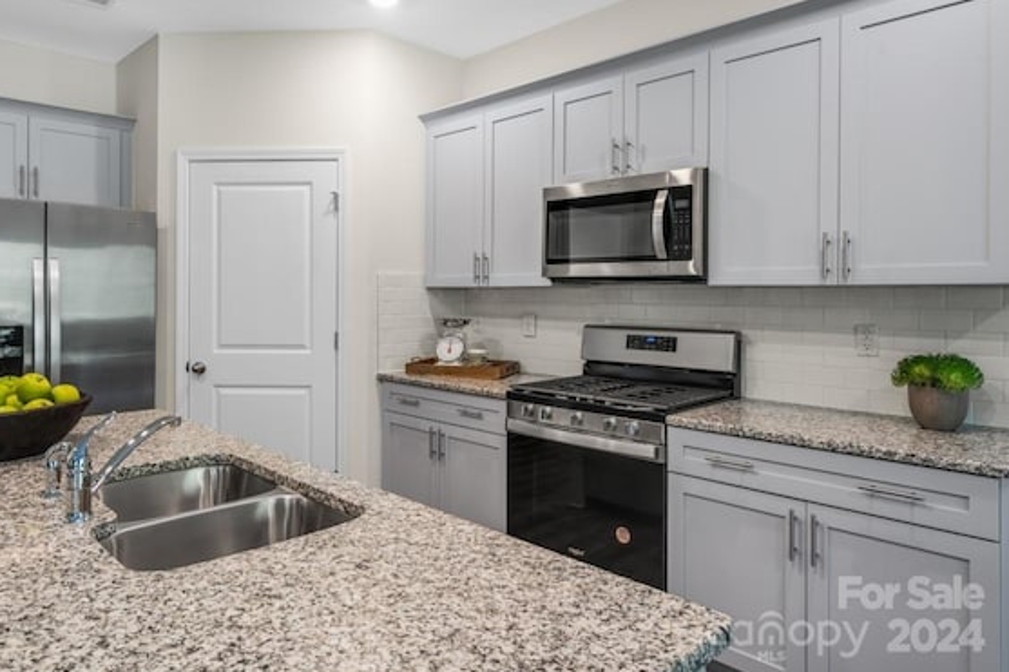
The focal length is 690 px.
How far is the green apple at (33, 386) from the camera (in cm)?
166.5
